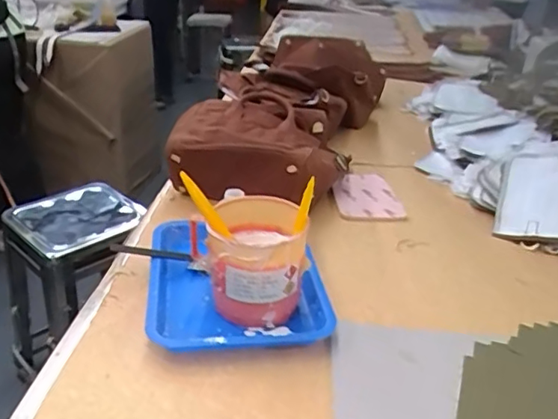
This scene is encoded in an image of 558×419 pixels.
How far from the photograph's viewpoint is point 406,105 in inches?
59.98

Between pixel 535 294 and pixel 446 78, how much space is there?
1.039 metres

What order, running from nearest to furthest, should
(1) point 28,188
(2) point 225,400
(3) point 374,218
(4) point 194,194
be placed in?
(2) point 225,400
(4) point 194,194
(3) point 374,218
(1) point 28,188

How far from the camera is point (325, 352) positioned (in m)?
0.660

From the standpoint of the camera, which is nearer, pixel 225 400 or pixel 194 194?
pixel 225 400

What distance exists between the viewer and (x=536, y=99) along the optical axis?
101.9cm

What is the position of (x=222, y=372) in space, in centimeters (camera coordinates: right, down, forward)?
(-6.3, 18.2, 62.8)

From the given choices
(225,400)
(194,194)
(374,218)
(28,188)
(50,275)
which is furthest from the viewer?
(28,188)

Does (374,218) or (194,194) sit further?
(374,218)

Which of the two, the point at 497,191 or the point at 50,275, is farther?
the point at 50,275

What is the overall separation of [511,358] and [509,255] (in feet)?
0.815

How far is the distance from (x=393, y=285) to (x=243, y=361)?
0.295 metres

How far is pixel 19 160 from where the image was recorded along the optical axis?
1861mm

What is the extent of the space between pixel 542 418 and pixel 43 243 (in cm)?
101.9

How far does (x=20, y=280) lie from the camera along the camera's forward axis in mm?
1388

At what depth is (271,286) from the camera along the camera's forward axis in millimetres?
658

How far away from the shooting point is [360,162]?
1.197 m

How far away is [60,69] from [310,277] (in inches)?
63.39

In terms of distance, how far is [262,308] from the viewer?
0.668m

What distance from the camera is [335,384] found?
624mm

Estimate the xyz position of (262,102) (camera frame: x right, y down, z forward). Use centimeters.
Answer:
(-3.2, -21.2, 111.5)

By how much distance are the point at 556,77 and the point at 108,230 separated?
3.270 ft

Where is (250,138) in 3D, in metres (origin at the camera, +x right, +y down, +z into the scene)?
(-0.047, -0.119, 0.948)
